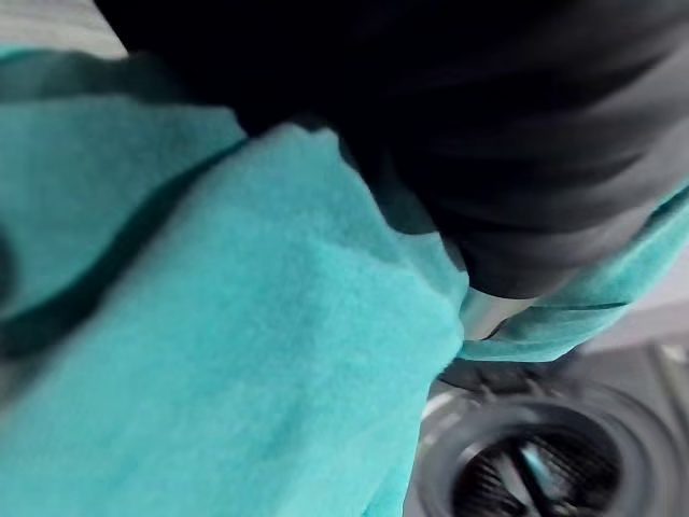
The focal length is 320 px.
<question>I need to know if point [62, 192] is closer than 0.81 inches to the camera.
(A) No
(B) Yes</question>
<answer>(A)</answer>
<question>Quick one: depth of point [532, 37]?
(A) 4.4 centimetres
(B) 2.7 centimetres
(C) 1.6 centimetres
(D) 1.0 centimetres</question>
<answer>(A)</answer>
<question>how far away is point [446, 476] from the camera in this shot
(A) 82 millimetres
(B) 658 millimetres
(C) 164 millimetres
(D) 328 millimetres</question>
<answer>(B)</answer>
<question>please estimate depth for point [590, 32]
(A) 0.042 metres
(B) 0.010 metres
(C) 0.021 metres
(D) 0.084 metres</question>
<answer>(A)</answer>
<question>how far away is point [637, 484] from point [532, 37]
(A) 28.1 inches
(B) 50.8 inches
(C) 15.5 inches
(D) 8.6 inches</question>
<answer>(A)</answer>
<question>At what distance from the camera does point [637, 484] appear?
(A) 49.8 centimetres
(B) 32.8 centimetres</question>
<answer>(A)</answer>
